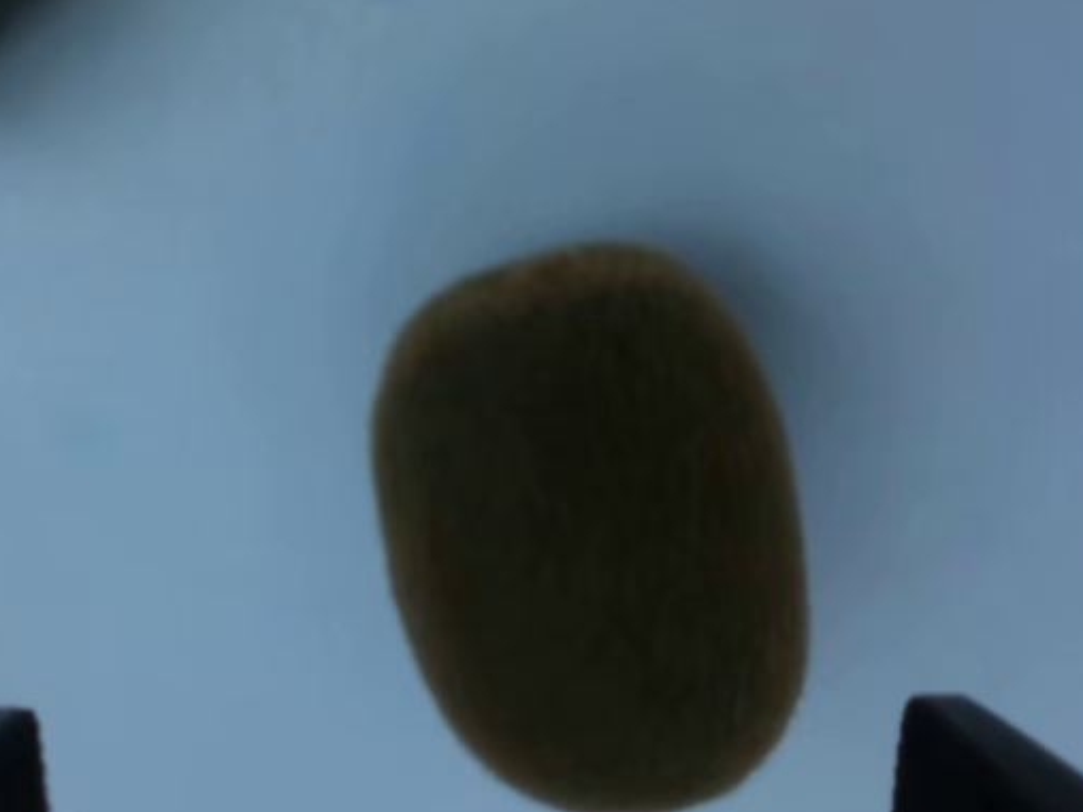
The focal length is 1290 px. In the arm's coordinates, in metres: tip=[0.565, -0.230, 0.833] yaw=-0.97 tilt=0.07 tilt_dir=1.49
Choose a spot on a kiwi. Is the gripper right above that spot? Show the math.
Kiwi: pixel (593, 529)
Going straight down, the gripper lands at: (465, 528)
Gap right in the image: about 0.017 m
Gap up in the image: about 0.002 m
Image right, in the arm's axes = (cos(yaw), sin(yaw)) = (cos(-0.97), sin(-0.97)) = (0.565, -0.825)
Image up, in the arm's axes = (-sin(yaw), cos(yaw)) = (0.825, 0.565)
Move = gap right * image right + gap up * image up = 0.017 * (0.565, -0.825) + 0.002 * (0.825, 0.565) = (0.011, -0.013) m
Target = tip + move = (0.565, -0.230) + (0.011, -0.013) = (0.576, -0.243) m
Distance to move = sqrt(0.011^2 + (-0.013)^2) = 0.017 m
Lined up (within 0.02 m)? 0.017 < 0.02, so yes
